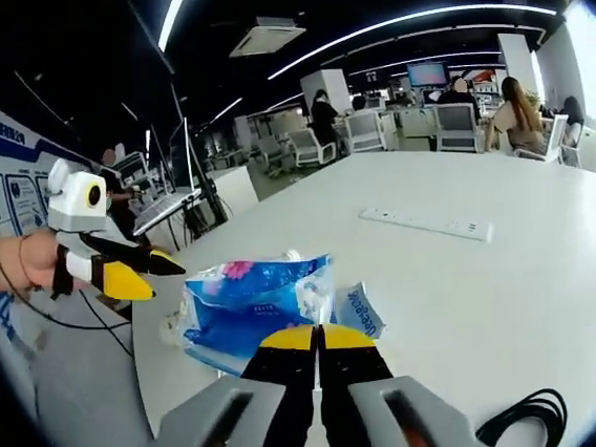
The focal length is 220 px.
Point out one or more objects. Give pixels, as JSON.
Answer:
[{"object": "black cable", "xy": [531, 416]}]

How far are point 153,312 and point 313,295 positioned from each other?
0.473 m

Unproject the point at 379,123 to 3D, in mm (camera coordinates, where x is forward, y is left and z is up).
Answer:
(2621, -1076, 1356)

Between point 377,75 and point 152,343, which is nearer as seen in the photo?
point 152,343

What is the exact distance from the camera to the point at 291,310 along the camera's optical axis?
0.402 ft

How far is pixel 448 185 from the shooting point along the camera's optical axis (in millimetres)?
496

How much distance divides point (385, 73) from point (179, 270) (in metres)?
3.825

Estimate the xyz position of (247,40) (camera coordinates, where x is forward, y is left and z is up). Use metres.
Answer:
(2.319, 0.786, 2.635)

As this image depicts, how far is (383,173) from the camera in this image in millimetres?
721

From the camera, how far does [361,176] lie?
0.763 meters

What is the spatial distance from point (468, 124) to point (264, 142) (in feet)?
14.271

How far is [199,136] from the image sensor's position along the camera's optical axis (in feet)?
16.089

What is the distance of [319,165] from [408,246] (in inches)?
115.90

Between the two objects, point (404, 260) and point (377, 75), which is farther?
point (377, 75)

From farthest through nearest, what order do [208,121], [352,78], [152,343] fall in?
[208,121] → [352,78] → [152,343]

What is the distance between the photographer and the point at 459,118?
1.604 metres

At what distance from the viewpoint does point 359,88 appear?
10.335 ft

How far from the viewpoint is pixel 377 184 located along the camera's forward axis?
2.140 feet
